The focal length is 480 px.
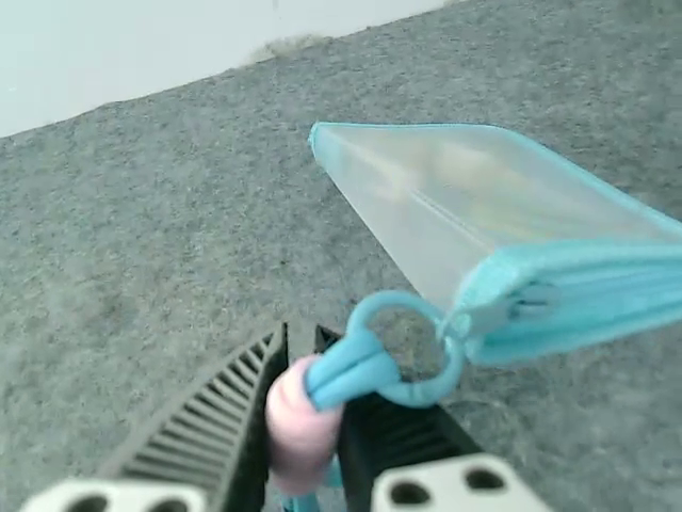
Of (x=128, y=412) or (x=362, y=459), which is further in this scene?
(x=128, y=412)

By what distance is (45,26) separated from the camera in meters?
0.339

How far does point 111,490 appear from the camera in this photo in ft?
0.234

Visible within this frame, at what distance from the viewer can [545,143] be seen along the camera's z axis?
0.285m

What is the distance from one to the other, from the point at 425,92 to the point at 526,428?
0.237 metres

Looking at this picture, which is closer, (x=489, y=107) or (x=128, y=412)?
(x=128, y=412)

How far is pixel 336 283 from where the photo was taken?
247 mm

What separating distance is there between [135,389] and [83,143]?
228mm

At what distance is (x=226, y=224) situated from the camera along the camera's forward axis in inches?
11.37

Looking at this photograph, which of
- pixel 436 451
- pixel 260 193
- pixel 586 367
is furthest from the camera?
pixel 260 193

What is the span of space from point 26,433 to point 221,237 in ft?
0.444

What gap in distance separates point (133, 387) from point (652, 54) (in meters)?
0.370

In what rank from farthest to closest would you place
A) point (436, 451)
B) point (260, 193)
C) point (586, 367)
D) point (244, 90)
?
point (244, 90) > point (260, 193) > point (586, 367) > point (436, 451)

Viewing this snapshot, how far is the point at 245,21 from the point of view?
1.233ft

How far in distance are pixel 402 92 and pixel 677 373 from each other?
24.3 centimetres

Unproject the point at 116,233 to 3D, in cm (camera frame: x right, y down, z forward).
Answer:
(-13.9, -1.6, 30.1)

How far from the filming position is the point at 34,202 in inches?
13.17

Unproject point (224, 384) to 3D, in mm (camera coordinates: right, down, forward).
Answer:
(-24, 26, 100)

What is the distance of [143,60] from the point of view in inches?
14.72

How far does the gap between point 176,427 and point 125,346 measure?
0.178 meters

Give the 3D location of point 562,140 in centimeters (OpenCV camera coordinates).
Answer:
(13.0, -6.9, 28.3)

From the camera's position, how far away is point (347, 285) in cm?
24.5

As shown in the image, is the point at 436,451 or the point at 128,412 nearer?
the point at 436,451
